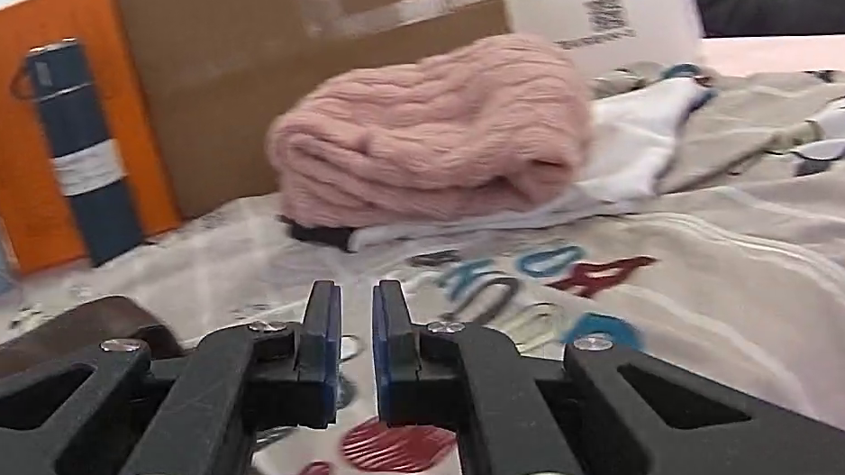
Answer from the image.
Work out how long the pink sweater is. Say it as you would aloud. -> Nine inches.
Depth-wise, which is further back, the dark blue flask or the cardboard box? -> The cardboard box.
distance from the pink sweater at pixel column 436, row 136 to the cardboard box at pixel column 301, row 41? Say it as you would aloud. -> Twelve inches.
